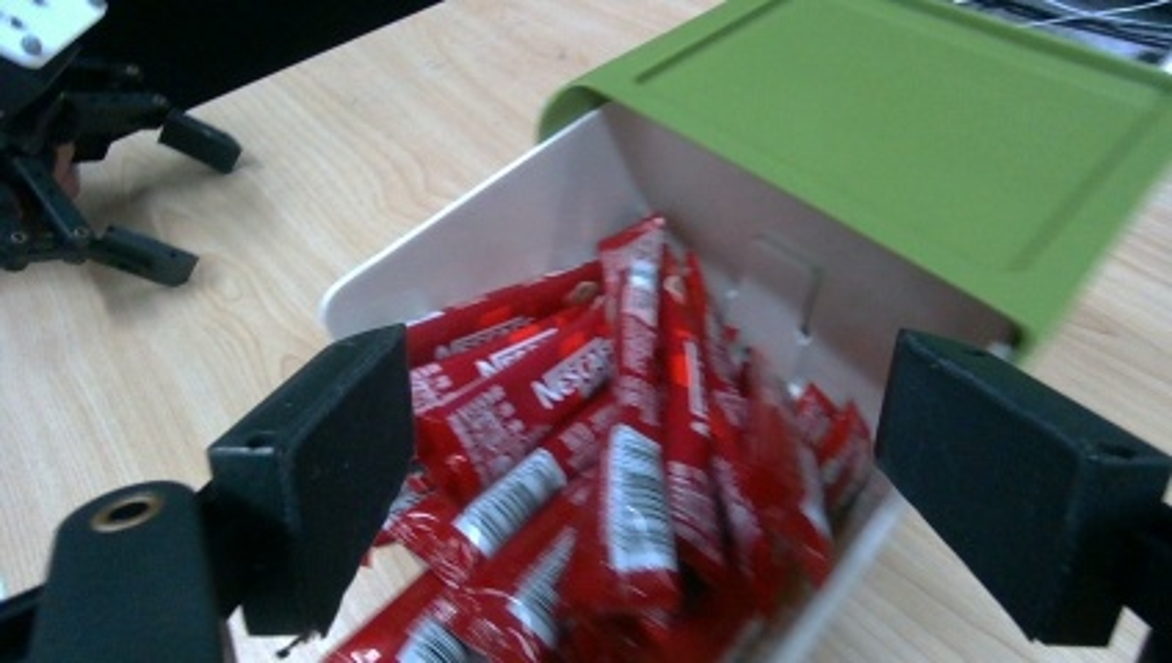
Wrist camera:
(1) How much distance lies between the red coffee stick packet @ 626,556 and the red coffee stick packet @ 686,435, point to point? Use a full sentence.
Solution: From the red coffee stick packet @ 626,556 to the red coffee stick packet @ 686,435 it is 4.1 cm.
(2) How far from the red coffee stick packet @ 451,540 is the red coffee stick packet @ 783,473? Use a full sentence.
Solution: The 3D distance between the red coffee stick packet @ 783,473 and the red coffee stick packet @ 451,540 comes to 8.0 cm.
